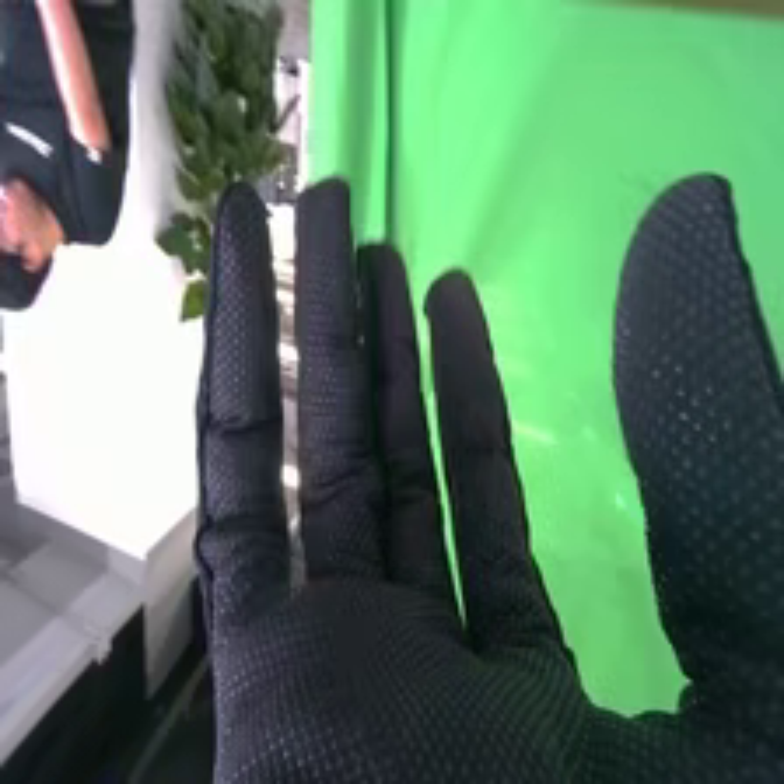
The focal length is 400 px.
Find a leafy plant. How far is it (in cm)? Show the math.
Location: (225, 120)
Edge pixels: (180, 157), (281, 161)
Span in the image = √((281 − 180)² + (161 − 157)²) = 101 px
Physical span ≈ 65.1 cm
Distance = focal length × physical span / span in the image = 400 × 65.1 / 101 = 257.8 cm
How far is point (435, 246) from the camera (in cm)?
122.0
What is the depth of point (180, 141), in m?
2.544
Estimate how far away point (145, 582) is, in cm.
282.9
